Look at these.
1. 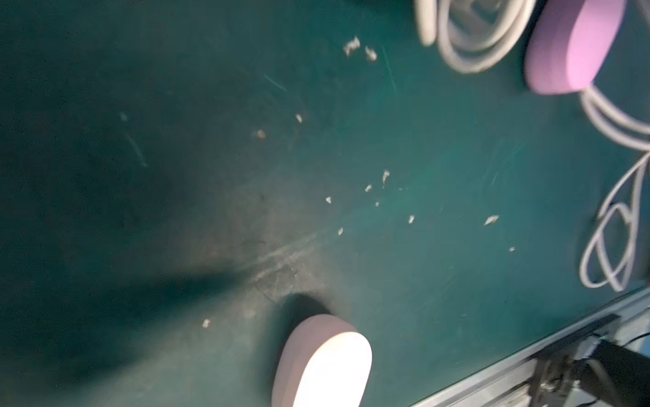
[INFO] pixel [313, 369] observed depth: 13cm
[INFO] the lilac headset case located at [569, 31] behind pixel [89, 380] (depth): 9cm
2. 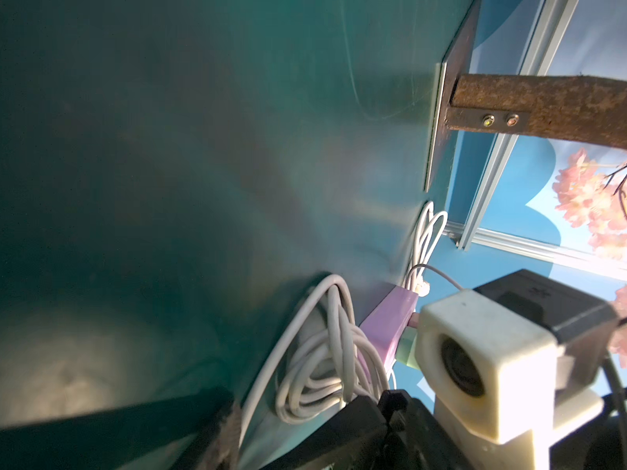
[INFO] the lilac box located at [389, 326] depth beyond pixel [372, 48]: 13cm
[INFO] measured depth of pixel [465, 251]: 79cm
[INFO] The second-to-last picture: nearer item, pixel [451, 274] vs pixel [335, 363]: pixel [335, 363]
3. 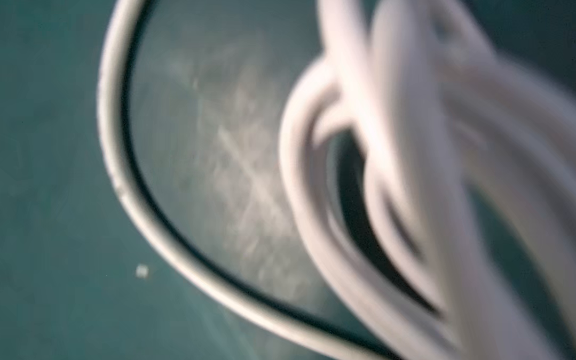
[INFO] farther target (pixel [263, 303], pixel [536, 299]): pixel [263, 303]
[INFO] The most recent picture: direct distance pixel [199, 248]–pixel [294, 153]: 4cm
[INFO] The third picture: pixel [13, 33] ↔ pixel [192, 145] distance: 6cm
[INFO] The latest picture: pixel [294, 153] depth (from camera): 9cm
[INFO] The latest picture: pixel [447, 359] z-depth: 8cm
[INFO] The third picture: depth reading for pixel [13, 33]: 11cm
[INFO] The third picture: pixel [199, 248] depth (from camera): 10cm
